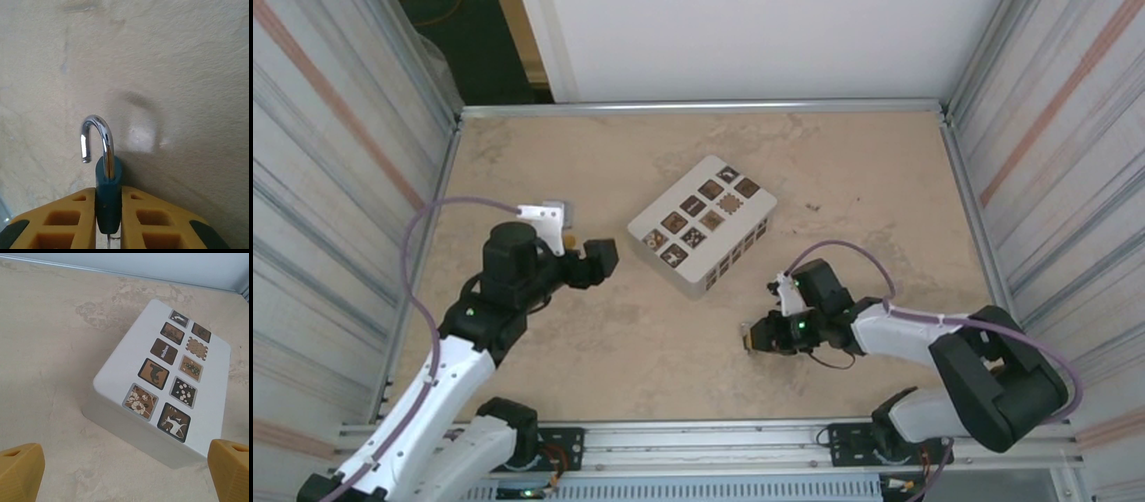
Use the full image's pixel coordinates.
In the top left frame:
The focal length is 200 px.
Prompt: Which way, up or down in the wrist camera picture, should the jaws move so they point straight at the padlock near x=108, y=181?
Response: up

